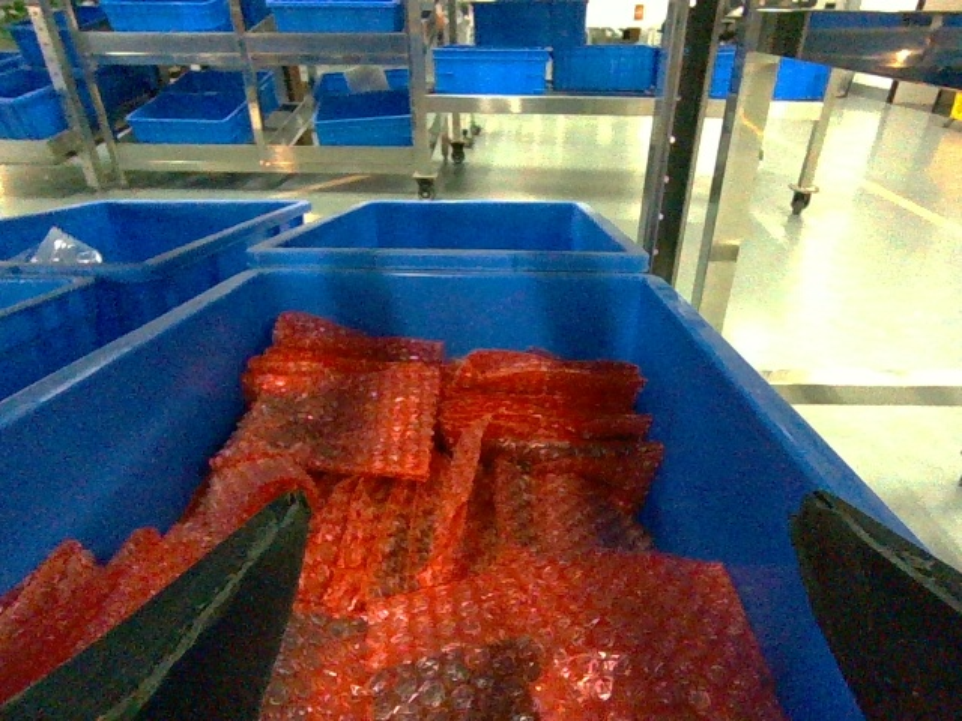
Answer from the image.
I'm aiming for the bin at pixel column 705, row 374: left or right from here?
right
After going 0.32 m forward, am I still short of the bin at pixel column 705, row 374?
nope
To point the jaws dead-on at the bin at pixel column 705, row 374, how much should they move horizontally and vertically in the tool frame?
0.107 m right / 0.098 m down
